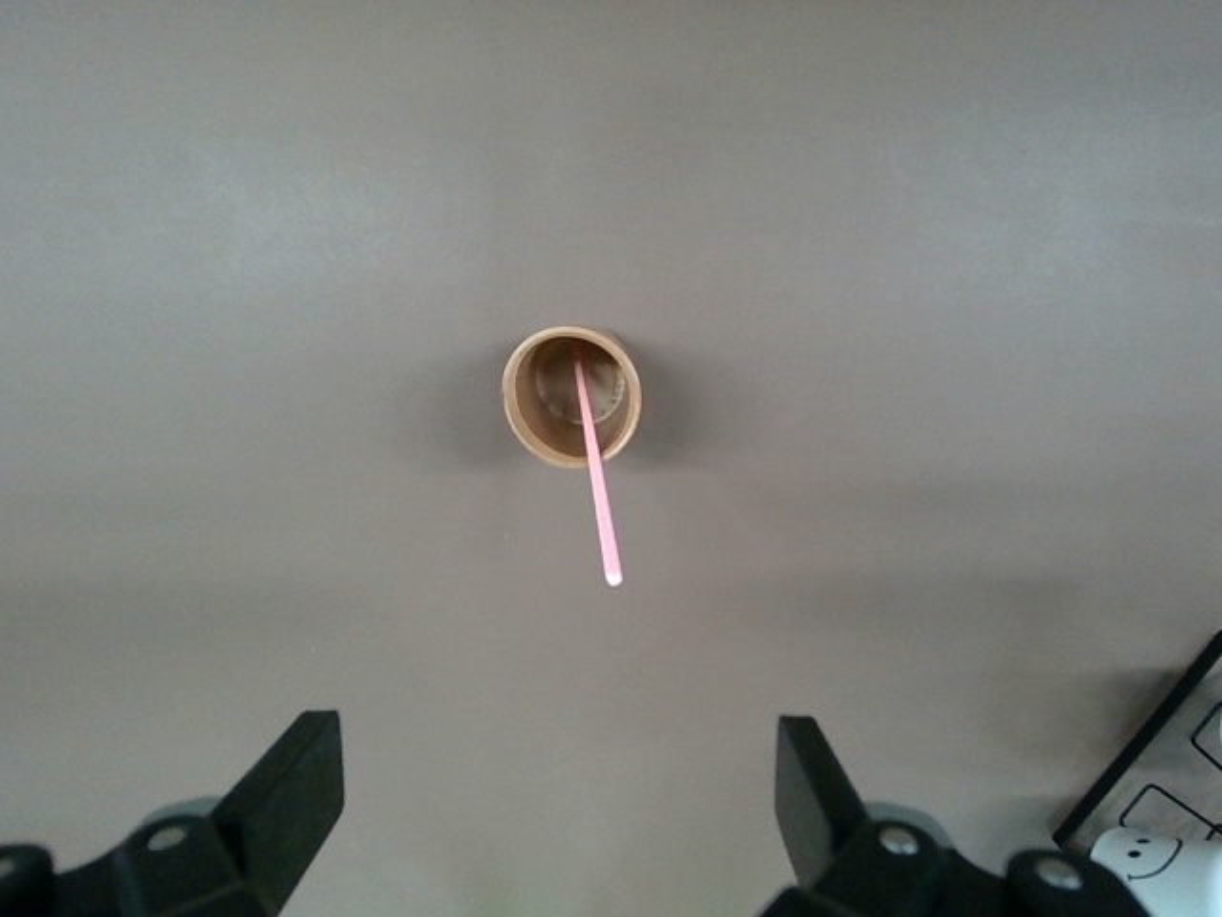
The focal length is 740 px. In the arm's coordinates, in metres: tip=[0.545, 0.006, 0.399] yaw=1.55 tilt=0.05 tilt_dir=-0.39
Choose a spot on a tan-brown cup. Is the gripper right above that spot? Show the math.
Tan-brown cup: pixel (526, 430)
Going straight down, the gripper lands at: (600, 495)
Offset right in the picture ≈ -0.044 m
Offset up in the picture ≈ 0.033 m
Picture right, in the arm's axes = (cos(yaw), sin(yaw)) = (cos(1.55), sin(1.55)) = (0.021, 1.000)
Picture up, in the arm's axes = (-sin(yaw), cos(yaw)) = (-1.000, 0.021)
Move = offset right × picture right + offset up × picture up = -0.044 × (0.021, 1.000) + 0.033 × (-1.000, 0.021) = (-0.034, -0.043) m
Goal = tip + move = (0.545, 0.006) + (-0.034, -0.043) = (0.511, -0.037) m
Distance to move = √((-0.034)² + (-0.043)²) = 0.055 m
Lined up (within 0.02 m)? 0.055 ≥ 0.02, so no
